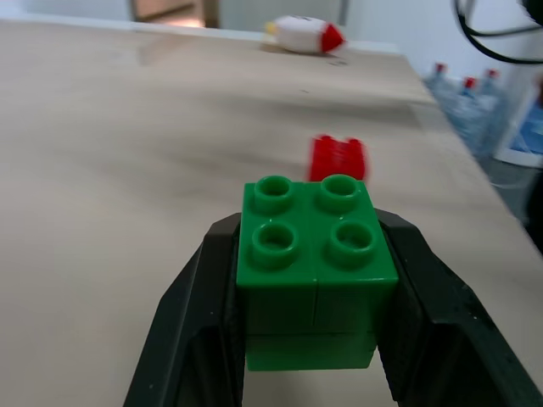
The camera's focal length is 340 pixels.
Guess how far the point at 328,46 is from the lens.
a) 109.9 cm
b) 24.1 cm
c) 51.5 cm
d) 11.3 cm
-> c
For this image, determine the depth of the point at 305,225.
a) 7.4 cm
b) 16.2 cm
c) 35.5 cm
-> a
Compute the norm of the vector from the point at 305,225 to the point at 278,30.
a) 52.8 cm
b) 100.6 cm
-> a
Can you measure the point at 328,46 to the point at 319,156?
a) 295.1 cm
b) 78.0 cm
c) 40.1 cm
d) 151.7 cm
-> c
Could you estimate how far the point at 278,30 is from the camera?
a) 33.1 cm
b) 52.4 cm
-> b
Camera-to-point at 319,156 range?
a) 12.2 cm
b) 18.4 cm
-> b
